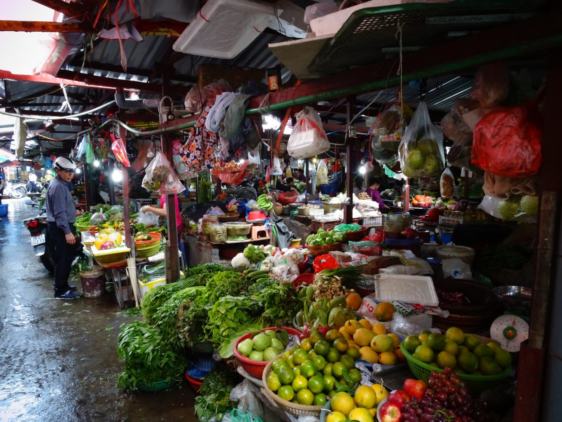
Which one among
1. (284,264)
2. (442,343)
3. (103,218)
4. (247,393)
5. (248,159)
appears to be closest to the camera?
(442,343)

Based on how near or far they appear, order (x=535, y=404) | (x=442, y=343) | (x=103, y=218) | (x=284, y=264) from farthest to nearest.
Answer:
1. (x=103, y=218)
2. (x=284, y=264)
3. (x=442, y=343)
4. (x=535, y=404)

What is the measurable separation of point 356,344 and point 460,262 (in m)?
1.61

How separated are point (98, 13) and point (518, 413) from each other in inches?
145

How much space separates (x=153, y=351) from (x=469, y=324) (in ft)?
10.0

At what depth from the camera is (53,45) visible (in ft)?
10.4

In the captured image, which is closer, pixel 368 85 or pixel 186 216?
pixel 368 85

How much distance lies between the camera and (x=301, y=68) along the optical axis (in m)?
2.45

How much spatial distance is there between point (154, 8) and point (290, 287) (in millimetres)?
2801

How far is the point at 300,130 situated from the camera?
9.65ft

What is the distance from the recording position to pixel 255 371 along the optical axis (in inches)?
100

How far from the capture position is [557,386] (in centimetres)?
136

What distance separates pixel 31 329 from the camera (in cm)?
505

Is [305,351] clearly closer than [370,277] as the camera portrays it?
Yes

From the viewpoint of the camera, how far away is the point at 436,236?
6645mm

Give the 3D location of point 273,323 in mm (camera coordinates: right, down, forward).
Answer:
(-72, 1082, 3124)

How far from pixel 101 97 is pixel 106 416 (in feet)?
19.7

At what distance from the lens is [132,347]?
3.54m

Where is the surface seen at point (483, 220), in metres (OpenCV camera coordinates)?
(3.58, 0.17, 5.77)

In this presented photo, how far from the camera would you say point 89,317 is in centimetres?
552

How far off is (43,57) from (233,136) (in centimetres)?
206

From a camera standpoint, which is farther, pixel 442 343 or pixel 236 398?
pixel 236 398

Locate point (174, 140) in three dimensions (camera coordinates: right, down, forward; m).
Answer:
(-2.25, -1.48, 6.89)
